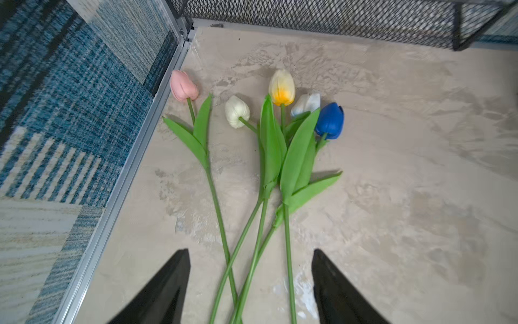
1. Gripper pointing at the pink tulip at [184, 89] with under 4 cm of offset from its axis? (Y/N)
N.
2. Point the gripper at the blue tulip at [330, 124]: going by the camera picture, up or down?
Up.
3. left or right of the gripper, the blue tulip at [330, 124]?
Right.
4. How far does the arm still need to advance before the fingertips are even with the white tulip at [236, 108]?
19.1 cm.
5. Align with the white tulip at [236, 108]: left or right?
Left.
6. quick one: wrist camera frame, up or down for the fingers to point at the white tulip at [236, 108]
Up.
7. What's the gripper-frame vertical offset between the gripper's line and the green stem at [247, 124]?
Up by 1.3 cm.
8. depth from camera for the pink tulip at [184, 89]
27.4 cm.
